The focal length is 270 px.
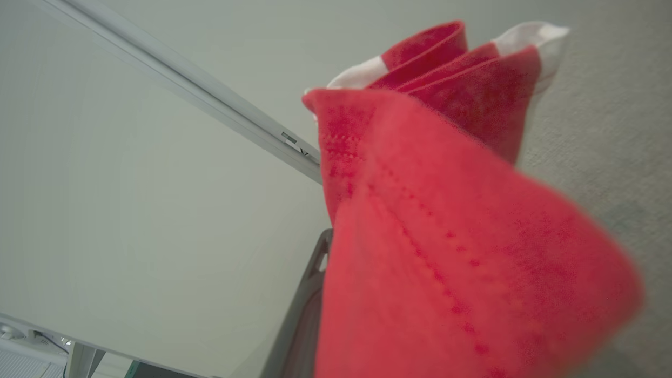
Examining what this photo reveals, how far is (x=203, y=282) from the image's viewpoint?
2.497ft

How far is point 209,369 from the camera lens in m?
0.96

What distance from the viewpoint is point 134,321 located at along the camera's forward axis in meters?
0.81

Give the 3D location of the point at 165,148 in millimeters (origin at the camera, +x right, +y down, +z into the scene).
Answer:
(-375, -89, 586)

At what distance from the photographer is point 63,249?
2.212 feet

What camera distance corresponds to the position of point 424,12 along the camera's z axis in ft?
1.64

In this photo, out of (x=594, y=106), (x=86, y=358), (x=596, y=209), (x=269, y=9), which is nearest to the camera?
(x=596, y=209)

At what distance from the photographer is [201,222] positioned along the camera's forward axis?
67.3 centimetres

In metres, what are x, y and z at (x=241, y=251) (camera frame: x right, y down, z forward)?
(-0.261, 0.175, 0.722)

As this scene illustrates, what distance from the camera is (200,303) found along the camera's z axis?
0.80 meters

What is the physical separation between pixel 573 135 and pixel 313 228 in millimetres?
587

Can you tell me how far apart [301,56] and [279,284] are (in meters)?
0.61

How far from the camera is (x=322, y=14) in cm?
49.4

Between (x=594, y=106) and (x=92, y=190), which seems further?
(x=92, y=190)

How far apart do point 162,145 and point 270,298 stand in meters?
0.53

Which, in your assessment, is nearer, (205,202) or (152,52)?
(152,52)

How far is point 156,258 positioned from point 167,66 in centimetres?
49.8

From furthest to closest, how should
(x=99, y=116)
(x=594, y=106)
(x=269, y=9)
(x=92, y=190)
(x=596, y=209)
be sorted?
(x=92, y=190) > (x=99, y=116) > (x=269, y=9) > (x=594, y=106) > (x=596, y=209)

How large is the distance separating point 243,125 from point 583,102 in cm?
54.5

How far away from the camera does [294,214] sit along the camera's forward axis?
2.236 ft

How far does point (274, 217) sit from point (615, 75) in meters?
0.63

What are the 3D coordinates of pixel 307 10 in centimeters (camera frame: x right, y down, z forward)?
(-5.1, -31.4, 49.1)

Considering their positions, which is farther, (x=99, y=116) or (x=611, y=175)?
(x=99, y=116)
